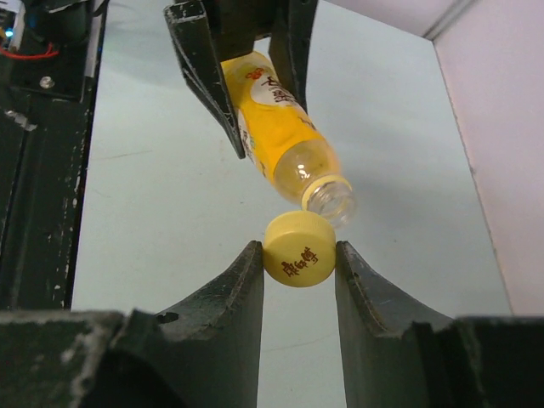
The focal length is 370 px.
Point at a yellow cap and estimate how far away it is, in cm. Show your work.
Location: (299, 241)
Endpoints: (299, 211), (299, 286)
Apparent span = 286 - 211 = 75 px
Real span ≈ 2.9 cm
Depth = focal length * real span / apparent span = 370 * 2.9 / 75 = 14.3 cm
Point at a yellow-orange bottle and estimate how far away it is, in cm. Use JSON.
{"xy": [289, 150], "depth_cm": 22.0}
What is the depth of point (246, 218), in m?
0.500
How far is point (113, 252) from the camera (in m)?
0.410
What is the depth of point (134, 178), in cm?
45.1
